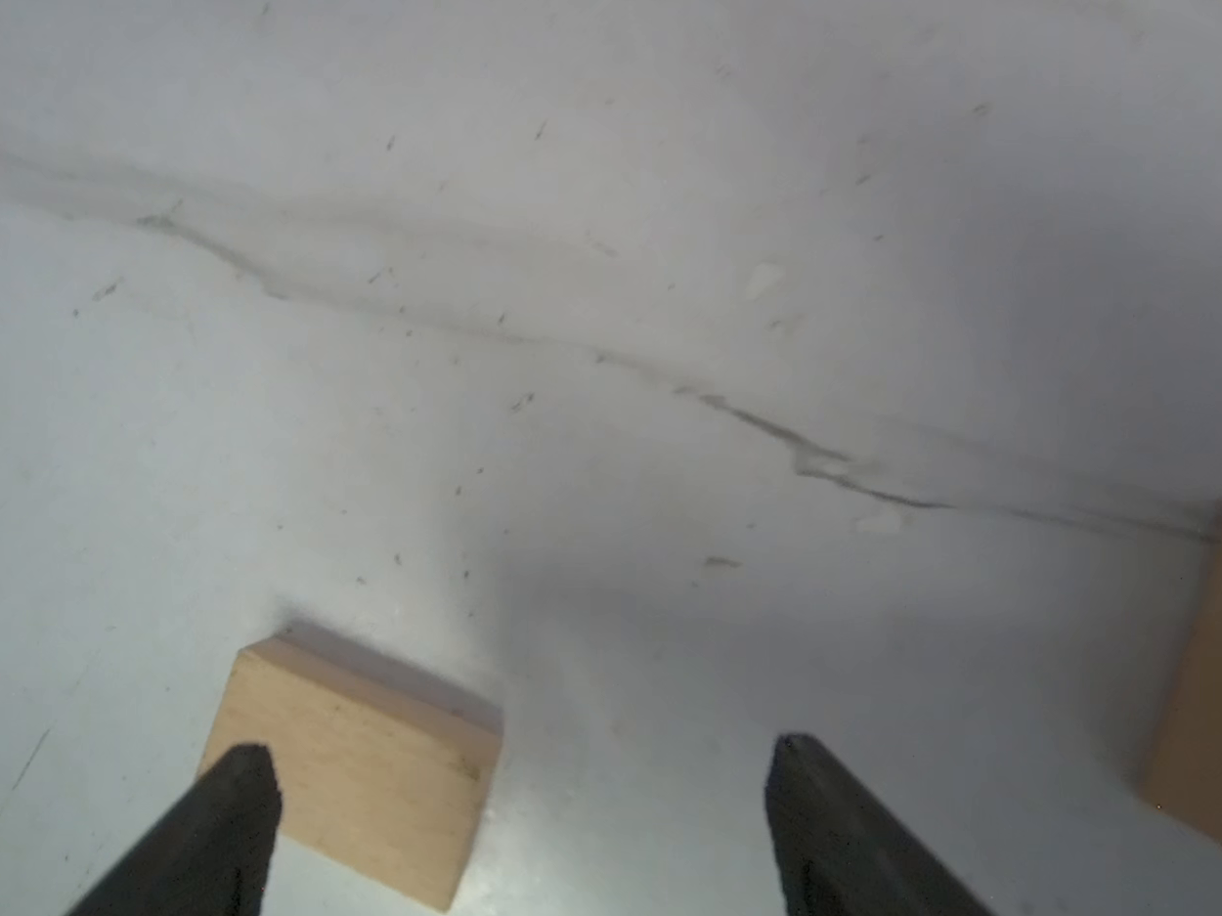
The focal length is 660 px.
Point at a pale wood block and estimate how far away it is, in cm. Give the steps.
Location: (380, 763)
Opposite edges: (218, 711), (477, 826)
Size in the image = sqrt((477 - 218)^2 + (826 - 711)^2) = 283 px
Real size: about 6.0 cm
Depth = focal length * real size / size in the image = 660 * 6.0 / 283 = 14.0 cm
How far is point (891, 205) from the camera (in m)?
0.150
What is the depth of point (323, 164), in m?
0.170
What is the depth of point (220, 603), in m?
0.158
